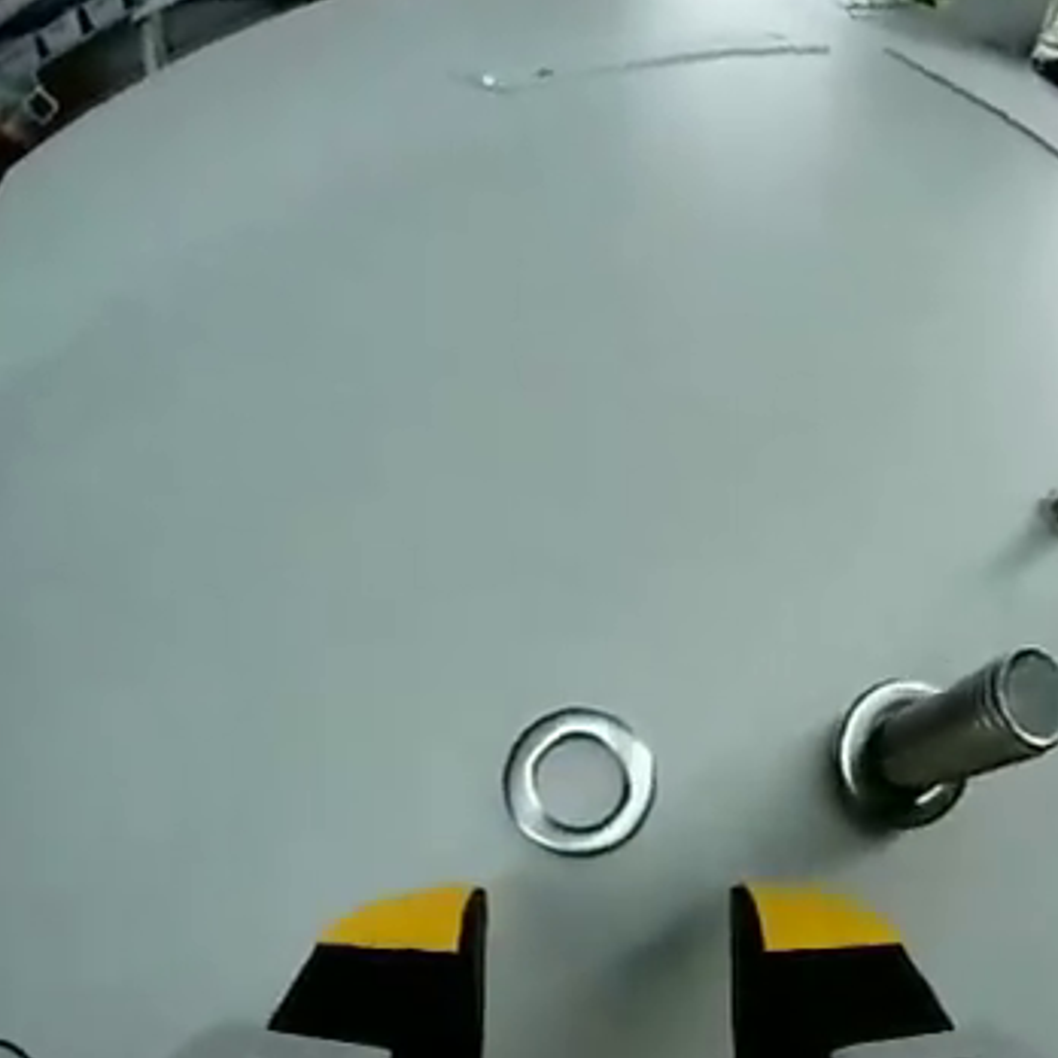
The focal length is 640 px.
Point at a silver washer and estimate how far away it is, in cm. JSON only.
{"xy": [563, 725], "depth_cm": 15.6}
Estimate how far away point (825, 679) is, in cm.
16.1
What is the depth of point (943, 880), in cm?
14.0
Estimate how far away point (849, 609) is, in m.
0.17
